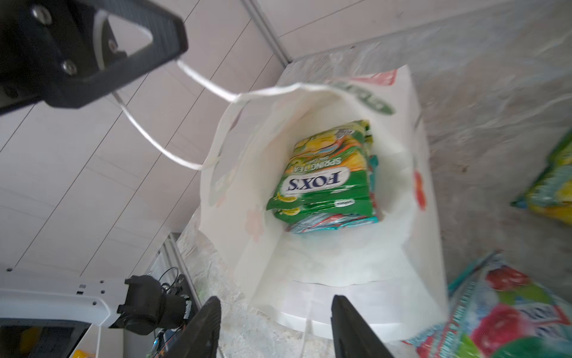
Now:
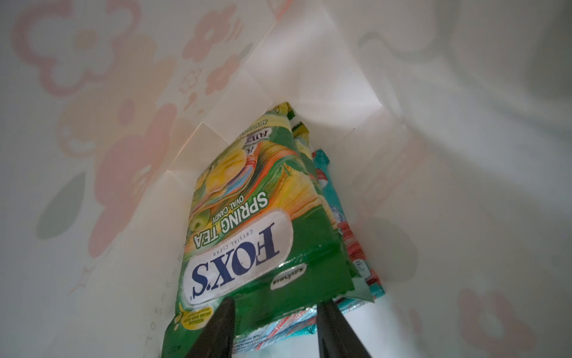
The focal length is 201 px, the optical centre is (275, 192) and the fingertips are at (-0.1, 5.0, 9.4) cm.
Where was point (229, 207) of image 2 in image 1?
[318, 159]
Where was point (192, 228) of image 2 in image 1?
[292, 163]
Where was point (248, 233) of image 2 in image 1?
[325, 172]
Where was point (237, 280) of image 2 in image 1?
[314, 188]
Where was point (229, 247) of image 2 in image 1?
[313, 176]
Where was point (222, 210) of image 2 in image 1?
[313, 160]
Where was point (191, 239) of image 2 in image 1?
[291, 167]
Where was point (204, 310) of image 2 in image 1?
[291, 197]
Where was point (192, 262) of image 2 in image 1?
[290, 177]
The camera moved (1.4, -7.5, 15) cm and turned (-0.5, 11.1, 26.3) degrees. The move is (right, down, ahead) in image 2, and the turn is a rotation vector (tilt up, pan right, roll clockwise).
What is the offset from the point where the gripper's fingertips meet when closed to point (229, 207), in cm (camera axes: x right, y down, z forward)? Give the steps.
Match in image 1: (318, 159)
Lens distortion: small, but non-square pixels can throw off triangulation
Estimated depth ≈ 16.5 cm
Right of the camera = (x - centre x) × depth / focal length = (229 - 275) × 16.5 / 201 = -3.8 cm
Down from the camera = (y - centre y) × depth / focal length = (207 - 192) × 16.5 / 201 = 1.2 cm
Offset = (right, down, depth) - fingertips = (-3.8, 1.2, 16.5) - (-0.1, 5.0, 9.4) = (-3.7, -3.8, 7.1) cm
Between the fingers? no
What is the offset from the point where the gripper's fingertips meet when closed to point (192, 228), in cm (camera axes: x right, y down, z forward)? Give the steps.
Match in image 1: (292, 163)
Lens distortion: small, but non-square pixels can throw off triangulation
Estimated depth ≈ 18.1 cm
Right of the camera ≈ -7.5 cm
Down from the camera ≈ 3.0 cm
Offset = (right, down, depth) - fingertips = (-7.5, 3.0, 18.1) - (-0.1, 5.0, 9.4) = (-7.4, -2.0, 8.7) cm
Between the fingers? no
